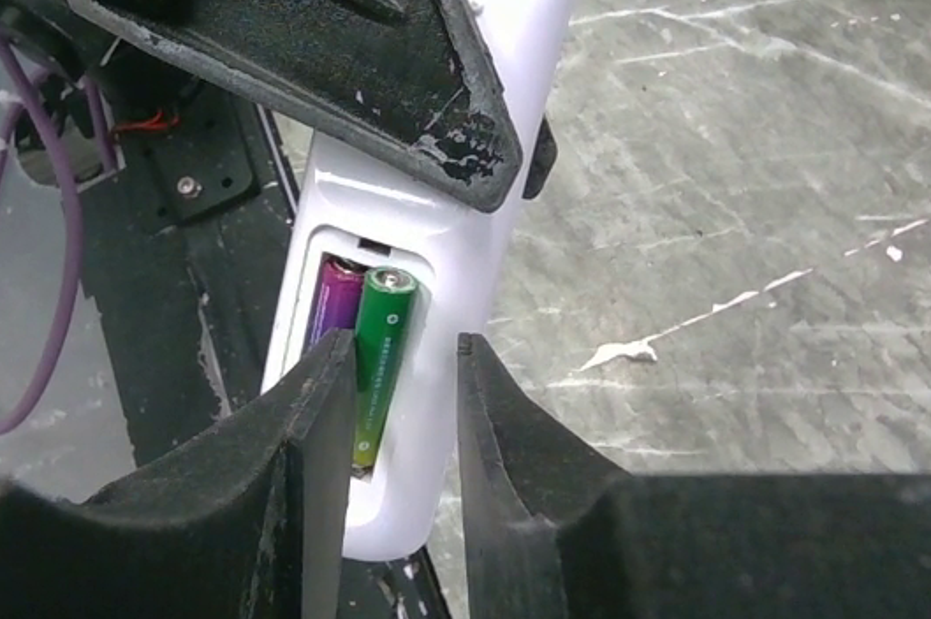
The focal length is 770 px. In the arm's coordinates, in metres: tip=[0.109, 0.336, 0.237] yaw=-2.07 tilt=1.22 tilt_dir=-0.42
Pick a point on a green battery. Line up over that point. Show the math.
Green battery: pixel (381, 324)
Spot straight below the gripper: (405, 345)
Offset right in the picture ≈ -0.003 m
Offset up in the picture ≈ 0.003 m
Picture right, in the arm's axes = (cos(yaw), sin(yaw)) = (cos(-2.07), sin(-2.07)) = (-0.479, -0.878)
Picture up, in the arm's axes = (-sin(yaw), cos(yaw)) = (0.878, -0.479)
Move = offset right × picture right + offset up × picture up = -0.003 × (-0.479, -0.878) + 0.003 × (0.878, -0.479) = (0.004, 0.001) m
Target = tip + move = (0.109, 0.336) + (0.004, 0.001) = (0.113, 0.337) m
Distance to move = √(0.004² + 0.001²) = 0.004 m
Lined up to begin with (within 0.02 m)? 0.004 < 0.02, so yes
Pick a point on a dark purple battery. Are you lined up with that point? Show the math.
Dark purple battery: pixel (340, 275)
Spot straight below the gripper: (405, 345)
Offset right in the picture ≈ -0.012 m
Offset up in the picture ≈ 0.014 m
Picture right, in the arm's axes = (cos(yaw), sin(yaw)) = (cos(-2.07), sin(-2.07)) = (-0.479, -0.878)
Picture up, in the arm's axes = (-sin(yaw), cos(yaw)) = (0.878, -0.479)
Move = offset right × picture right + offset up × picture up = -0.012 × (-0.479, -0.878) + 0.014 × (0.878, -0.479) = (0.018, 0.004) m
Target = tip + move = (0.109, 0.336) + (0.018, 0.004) = (0.127, 0.340) m
Distance to move = √(0.018² + 0.004²) = 0.018 m
Lined up (within 0.02 m)? 0.018 < 0.02, so yes
